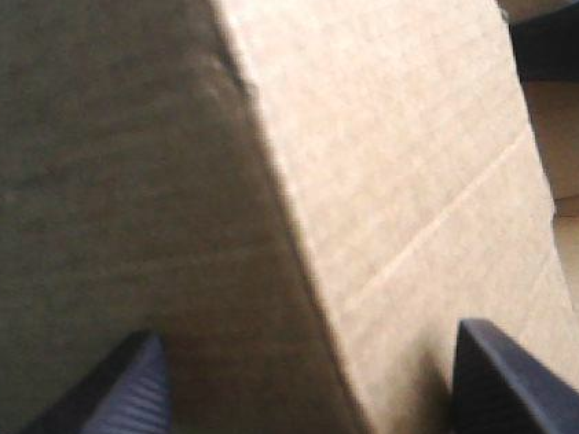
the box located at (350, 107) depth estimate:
11.5 centimeters
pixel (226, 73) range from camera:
9.1 centimeters
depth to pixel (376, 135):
12.2 centimeters
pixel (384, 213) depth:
11.9 centimeters
